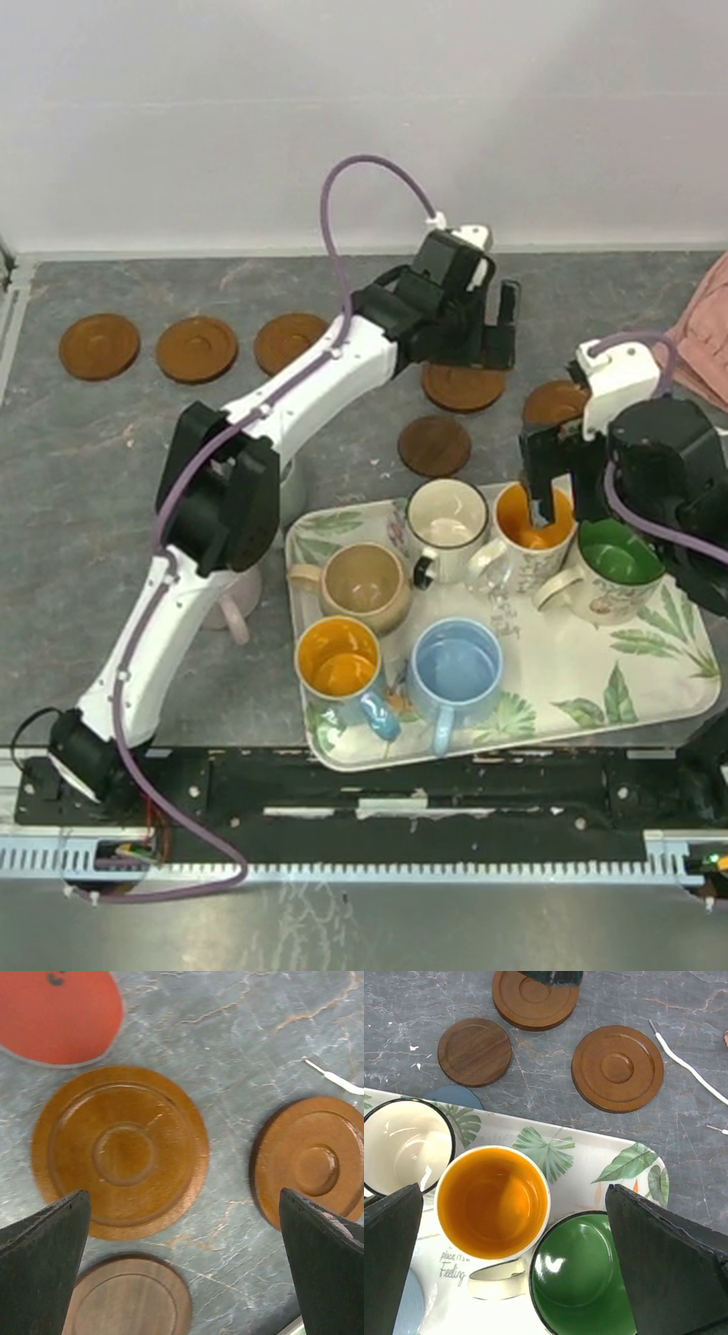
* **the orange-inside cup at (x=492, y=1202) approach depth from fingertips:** 10 cm
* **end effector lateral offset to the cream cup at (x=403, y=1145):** left: 11 cm
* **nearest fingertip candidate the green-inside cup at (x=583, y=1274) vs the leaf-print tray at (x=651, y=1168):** the green-inside cup
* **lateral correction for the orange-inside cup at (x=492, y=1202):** left
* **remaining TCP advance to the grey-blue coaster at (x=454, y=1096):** 22 cm
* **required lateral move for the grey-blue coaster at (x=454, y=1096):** left
